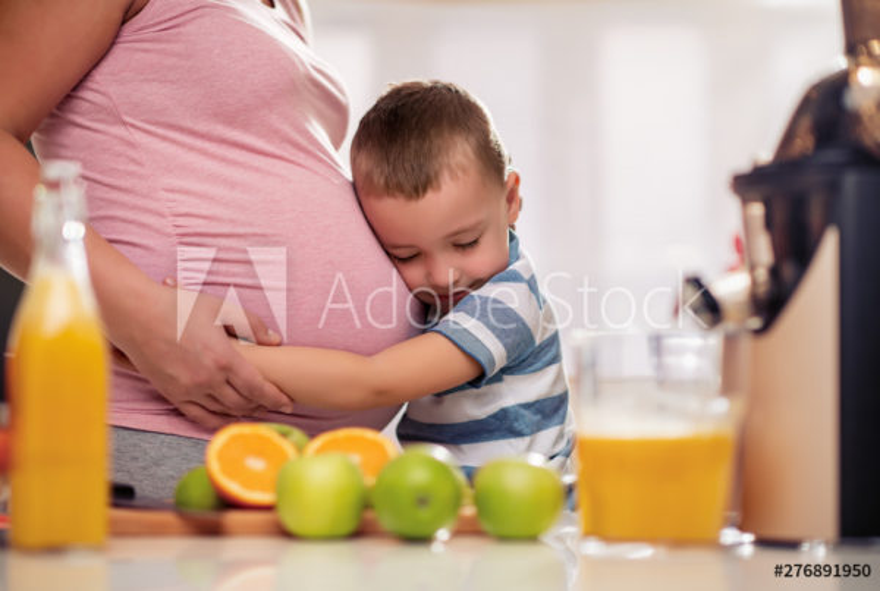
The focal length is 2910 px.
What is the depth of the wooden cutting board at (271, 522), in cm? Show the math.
Endpoints: (109, 520), (477, 520)
Real size ~ 27.7 cm
Apparent size = 477 - 109 = 368 px
Distance = focal length * real size / apparent size = 2910 * 27.7 / 368 = 219.0 cm
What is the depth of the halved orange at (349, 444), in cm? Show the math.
Endpoints: (302, 454), (400, 448)
Real size ~ 7.8 cm
Apparent size = sqrt((400 - 302)**2 + (454 - 448)**2) = 98 px
Distance = focal length * real size / apparent size = 2910 * 7.8 / 98 = 231.6 cm
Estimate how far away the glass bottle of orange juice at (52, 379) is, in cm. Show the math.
Endpoints: (59, 161), (57, 549)
Real size ~ 26.8 cm
Apparent size = sqrt((59 - 57)**2 + (549 - 161)**2) = 388 px
Distance = focal length * real size / apparent size = 2910 * 26.8 / 388 = 201.0 cm
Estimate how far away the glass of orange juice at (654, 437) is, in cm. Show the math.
Endpoints: (654, 331), (654, 542)
Real size ~ 15.1 cm
Apparent size = 542 - 331 = 211 px
Distance = focal length * real size / apparent size = 2910 * 15.1 / 211 = 208.3 cm
